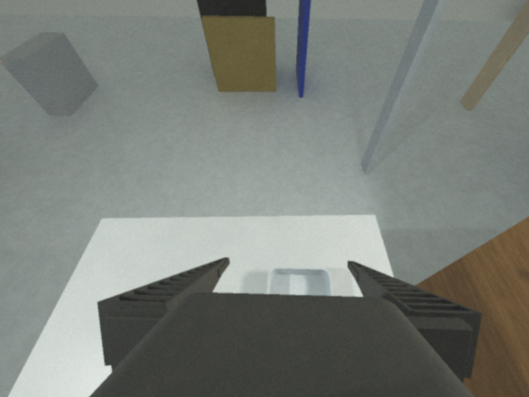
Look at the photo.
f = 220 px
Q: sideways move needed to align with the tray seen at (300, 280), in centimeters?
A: right: 1.7
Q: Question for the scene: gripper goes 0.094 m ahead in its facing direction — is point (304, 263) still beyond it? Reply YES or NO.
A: YES.
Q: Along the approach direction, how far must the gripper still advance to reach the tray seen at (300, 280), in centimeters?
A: 18.7
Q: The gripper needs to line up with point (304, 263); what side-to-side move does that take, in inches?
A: right: 1.0
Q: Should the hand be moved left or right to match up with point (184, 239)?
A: left
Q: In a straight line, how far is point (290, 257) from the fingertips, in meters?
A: 0.229
